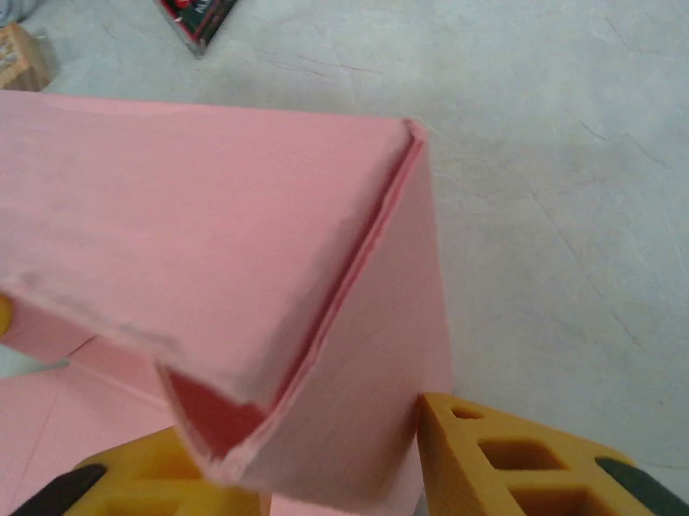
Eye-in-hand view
Vertical direction in the photo, the small wooden block near (25, 72) to the salmon-pink cardboard paper box near (252, 247): down.
Compared with the salmon-pink cardboard paper box near (252, 247), the jaws are further to the right in the image.
toward the salmon-pink cardboard paper box near (252, 247), the camera-relative depth direction for the small wooden block near (25, 72): closer
Horizontal move in the image needed to bring the small wooden block near (25, 72) to the salmon-pink cardboard paper box near (252, 247): right.
